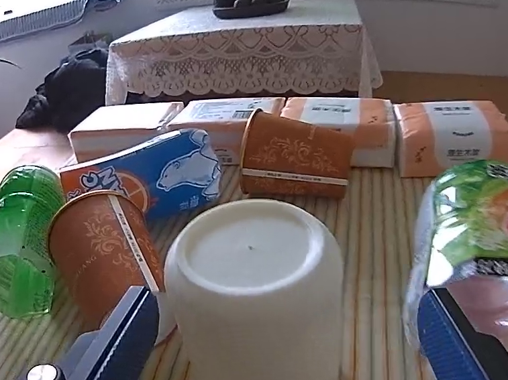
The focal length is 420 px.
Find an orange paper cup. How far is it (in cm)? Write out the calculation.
Pixel: (286, 157)
Opposite edges: (241, 150), (349, 168)
Apparent size = sqrt((349 - 241)^2 + (168 - 150)^2) = 109 px
True size: about 8.6 cm
Depth = focal length * true size / apparent size = 420 * 8.6 / 109 = 33.1 cm
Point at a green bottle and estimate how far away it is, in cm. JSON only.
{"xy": [14, 269], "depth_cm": 22.0}
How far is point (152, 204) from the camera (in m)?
0.310
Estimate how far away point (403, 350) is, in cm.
21.8
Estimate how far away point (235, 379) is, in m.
0.153
